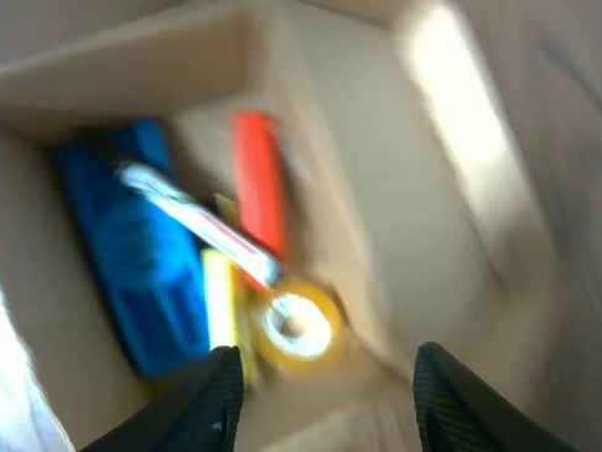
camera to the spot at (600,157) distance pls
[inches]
It's 12.0 in away.
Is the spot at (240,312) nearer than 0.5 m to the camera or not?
yes
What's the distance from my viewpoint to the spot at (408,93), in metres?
0.273 m or so.
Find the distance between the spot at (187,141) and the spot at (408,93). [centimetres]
15.1 cm
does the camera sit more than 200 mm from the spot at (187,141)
yes
